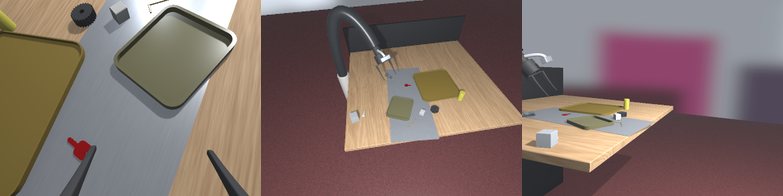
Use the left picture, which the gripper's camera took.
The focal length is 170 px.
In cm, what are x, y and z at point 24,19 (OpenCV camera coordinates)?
(-26.1, -19.3, 42.7)

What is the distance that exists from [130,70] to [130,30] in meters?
0.09

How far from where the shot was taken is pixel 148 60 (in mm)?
295

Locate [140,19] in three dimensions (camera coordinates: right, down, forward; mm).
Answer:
(21, -160, 340)

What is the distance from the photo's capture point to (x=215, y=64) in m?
0.25

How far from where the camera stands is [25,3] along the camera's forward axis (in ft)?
1.48

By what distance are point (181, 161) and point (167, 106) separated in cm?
7.8

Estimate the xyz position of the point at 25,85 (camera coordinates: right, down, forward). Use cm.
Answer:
(-20.2, -2.5, 33.8)

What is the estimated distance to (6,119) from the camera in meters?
0.32

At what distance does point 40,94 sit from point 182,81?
254 mm

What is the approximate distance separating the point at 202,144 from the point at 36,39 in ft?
1.29

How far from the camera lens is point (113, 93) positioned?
0.949ft

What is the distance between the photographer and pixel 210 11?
1.007ft

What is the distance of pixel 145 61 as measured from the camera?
296 millimetres

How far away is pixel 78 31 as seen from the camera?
1.209 feet

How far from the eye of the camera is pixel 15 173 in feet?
0.90

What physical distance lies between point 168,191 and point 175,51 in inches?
8.46
